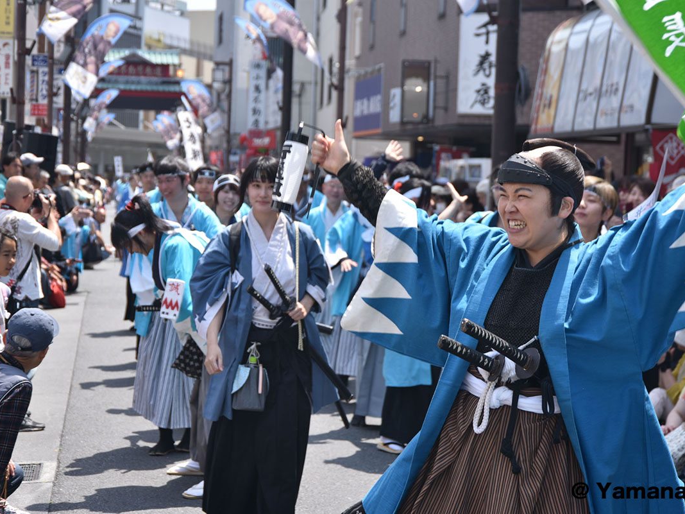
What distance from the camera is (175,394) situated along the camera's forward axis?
5.83 meters

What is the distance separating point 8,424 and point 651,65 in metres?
2.73

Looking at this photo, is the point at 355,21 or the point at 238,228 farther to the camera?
the point at 355,21

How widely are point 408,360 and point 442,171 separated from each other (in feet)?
45.8

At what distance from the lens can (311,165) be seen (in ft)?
67.6

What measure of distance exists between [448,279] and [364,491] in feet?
8.87

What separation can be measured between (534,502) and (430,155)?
75.7 feet

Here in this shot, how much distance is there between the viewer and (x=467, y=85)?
1858cm

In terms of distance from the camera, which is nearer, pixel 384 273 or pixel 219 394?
pixel 384 273

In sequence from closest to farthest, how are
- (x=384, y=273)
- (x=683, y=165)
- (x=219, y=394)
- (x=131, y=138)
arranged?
(x=384, y=273)
(x=219, y=394)
(x=683, y=165)
(x=131, y=138)

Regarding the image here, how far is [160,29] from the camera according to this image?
3026 inches

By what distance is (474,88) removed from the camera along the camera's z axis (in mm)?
18522

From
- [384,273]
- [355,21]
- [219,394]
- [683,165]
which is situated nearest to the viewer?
[384,273]

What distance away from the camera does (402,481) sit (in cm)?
276

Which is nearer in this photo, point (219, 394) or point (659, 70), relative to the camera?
point (659, 70)

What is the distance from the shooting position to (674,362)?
20.4 feet

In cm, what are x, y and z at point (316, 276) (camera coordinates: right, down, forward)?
(-13, 10, 466)

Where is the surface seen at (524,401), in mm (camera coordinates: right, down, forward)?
(538, 427, 2652)

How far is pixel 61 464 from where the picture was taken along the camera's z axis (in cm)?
565

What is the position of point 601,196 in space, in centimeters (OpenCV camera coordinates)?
(152, -35, 524)

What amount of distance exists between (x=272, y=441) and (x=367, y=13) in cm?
2658

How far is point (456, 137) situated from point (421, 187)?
54.5ft

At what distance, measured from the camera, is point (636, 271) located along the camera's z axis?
2526mm
